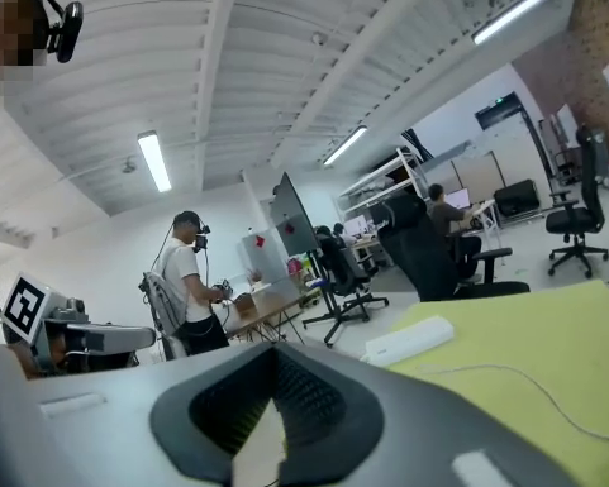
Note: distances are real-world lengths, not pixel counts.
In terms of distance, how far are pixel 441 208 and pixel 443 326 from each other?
5.847 ft

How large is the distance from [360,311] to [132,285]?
3.335m

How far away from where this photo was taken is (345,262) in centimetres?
209.3

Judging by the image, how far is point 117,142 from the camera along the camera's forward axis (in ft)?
4.448

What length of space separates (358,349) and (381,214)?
8.039ft

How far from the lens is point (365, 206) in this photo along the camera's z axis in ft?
15.019

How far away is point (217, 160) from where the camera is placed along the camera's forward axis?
9.158 ft

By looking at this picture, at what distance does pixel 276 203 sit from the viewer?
6.881 ft

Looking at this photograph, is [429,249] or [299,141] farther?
[299,141]

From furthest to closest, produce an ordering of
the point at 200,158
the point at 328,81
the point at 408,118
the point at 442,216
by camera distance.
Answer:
1. the point at 408,118
2. the point at 200,158
3. the point at 328,81
4. the point at 442,216

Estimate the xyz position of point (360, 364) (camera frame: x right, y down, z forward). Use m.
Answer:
(0.029, 0.060, 0.085)

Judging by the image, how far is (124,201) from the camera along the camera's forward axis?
2.331m

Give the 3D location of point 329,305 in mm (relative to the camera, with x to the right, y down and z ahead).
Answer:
(318, 755, 2280)

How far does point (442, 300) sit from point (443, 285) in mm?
86

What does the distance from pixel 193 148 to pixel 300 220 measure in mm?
1933

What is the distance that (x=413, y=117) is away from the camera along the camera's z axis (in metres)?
3.001

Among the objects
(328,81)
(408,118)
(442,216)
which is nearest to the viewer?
(442,216)

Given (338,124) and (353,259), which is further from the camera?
(338,124)

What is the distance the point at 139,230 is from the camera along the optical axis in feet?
7.902

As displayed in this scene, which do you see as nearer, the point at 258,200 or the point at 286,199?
the point at 286,199

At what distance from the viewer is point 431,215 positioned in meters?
1.816

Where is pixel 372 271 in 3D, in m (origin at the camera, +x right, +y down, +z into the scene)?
(0.802, 0.322, 2.197)

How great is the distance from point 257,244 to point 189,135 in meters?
1.792
